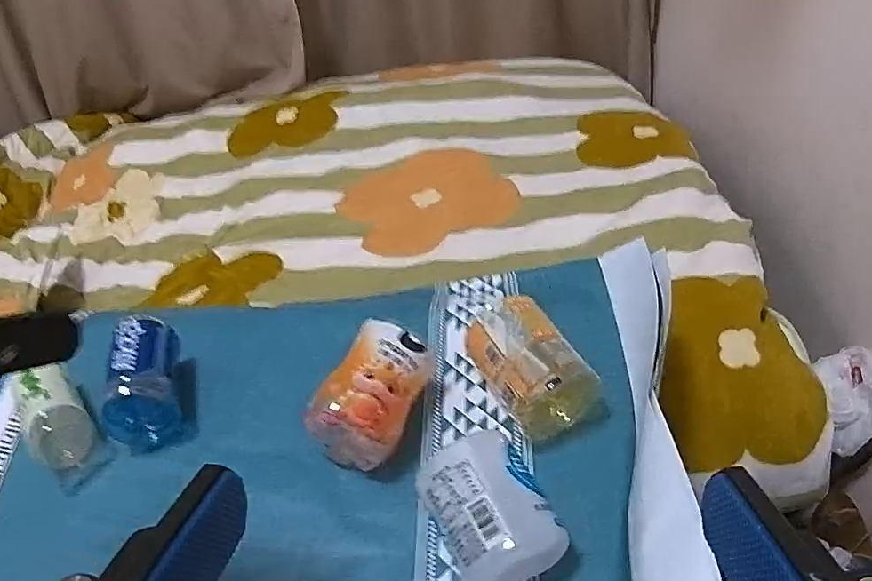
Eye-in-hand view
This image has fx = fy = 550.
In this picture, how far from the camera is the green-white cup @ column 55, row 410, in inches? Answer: It's about 12.5 in away.
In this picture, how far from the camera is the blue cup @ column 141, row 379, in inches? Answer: It's about 13.0 in away.
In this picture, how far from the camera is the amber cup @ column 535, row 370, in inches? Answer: It's about 12.5 in away.
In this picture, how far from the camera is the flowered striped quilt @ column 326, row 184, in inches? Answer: It's about 35.6 in away.
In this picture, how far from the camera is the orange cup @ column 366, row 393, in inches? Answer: It's about 12.3 in away.
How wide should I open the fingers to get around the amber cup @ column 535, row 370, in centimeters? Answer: Something like 5.4 cm.
